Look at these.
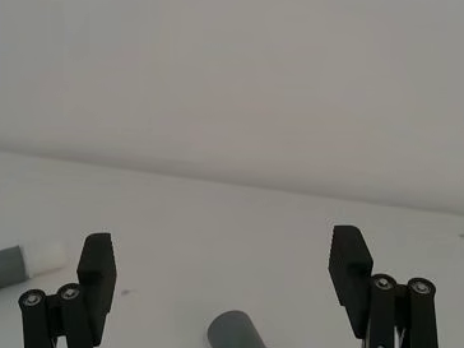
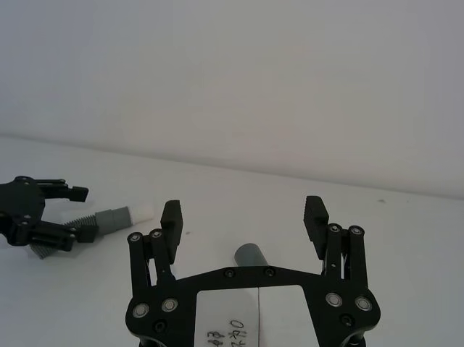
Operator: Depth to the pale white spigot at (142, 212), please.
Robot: about 34.8cm
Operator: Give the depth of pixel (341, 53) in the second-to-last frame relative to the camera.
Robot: about 39.9cm
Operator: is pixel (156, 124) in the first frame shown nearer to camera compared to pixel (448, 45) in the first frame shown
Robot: no
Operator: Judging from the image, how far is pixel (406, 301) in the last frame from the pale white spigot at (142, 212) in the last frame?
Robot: about 29.8cm
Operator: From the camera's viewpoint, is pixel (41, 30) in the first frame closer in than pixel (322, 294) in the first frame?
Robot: no
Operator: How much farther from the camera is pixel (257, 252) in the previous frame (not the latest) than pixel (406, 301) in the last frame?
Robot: 11.1cm
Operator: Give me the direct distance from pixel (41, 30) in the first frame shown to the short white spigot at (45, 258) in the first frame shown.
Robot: about 22.4cm
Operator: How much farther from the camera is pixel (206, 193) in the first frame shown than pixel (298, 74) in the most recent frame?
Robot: 7.1cm
